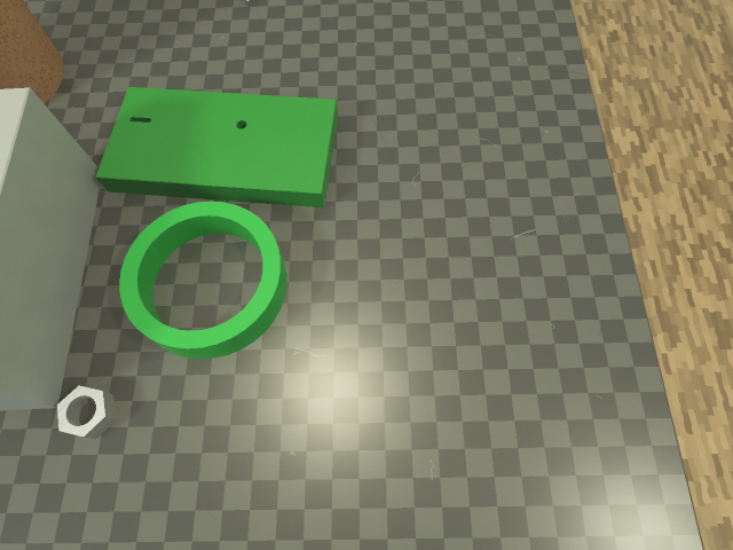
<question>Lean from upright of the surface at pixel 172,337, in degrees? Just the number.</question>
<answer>90</answer>
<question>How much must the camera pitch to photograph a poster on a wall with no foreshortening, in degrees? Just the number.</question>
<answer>66</answer>
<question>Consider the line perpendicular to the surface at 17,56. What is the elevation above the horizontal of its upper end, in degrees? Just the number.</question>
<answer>2</answer>
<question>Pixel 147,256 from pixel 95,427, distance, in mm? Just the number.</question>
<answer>103</answer>
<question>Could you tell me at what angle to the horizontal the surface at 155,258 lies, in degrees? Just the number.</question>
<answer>90</answer>
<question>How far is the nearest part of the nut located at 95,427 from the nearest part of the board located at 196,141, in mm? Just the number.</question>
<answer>137</answer>
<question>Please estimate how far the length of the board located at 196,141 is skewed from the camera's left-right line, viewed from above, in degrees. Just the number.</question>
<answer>6</answer>
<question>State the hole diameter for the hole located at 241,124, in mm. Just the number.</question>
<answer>8</answer>
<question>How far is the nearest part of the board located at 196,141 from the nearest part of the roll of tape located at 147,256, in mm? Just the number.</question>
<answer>15</answer>
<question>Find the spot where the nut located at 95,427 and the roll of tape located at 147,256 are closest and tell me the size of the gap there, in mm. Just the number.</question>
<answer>38</answer>
